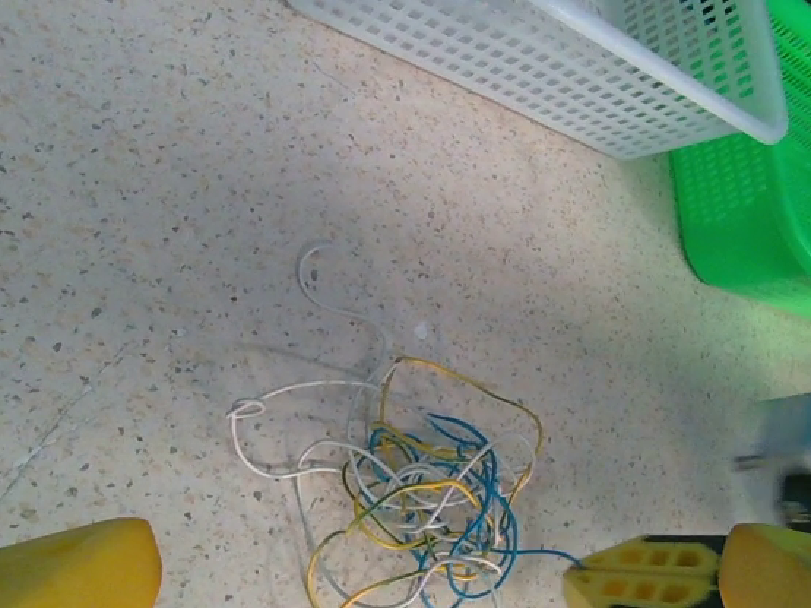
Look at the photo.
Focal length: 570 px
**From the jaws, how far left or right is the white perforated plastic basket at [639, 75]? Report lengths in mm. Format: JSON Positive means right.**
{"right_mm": 109}

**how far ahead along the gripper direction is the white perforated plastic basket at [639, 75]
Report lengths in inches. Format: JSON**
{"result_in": 11.0}

